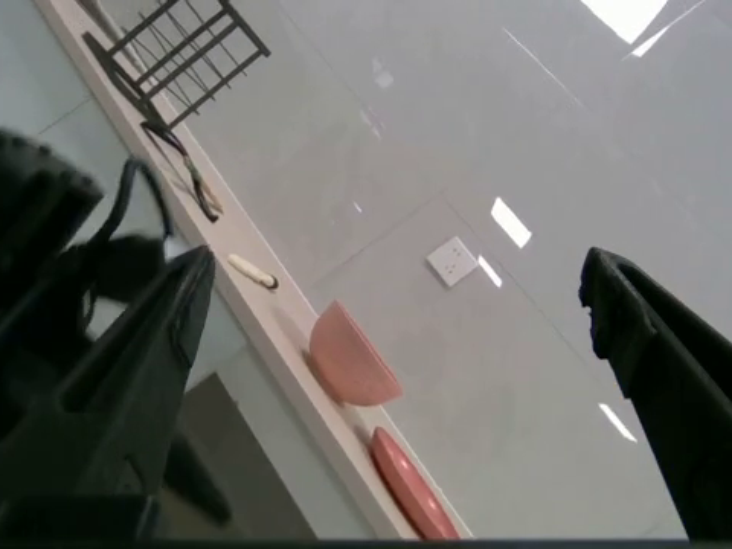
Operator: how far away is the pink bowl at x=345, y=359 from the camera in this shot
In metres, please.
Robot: 0.572
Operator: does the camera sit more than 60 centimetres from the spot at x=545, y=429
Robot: Yes
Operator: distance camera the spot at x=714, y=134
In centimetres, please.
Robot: 108.5
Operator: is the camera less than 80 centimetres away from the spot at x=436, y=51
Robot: No
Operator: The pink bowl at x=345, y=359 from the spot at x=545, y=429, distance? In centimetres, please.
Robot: 60.3
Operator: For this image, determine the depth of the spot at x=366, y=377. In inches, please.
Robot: 22.2
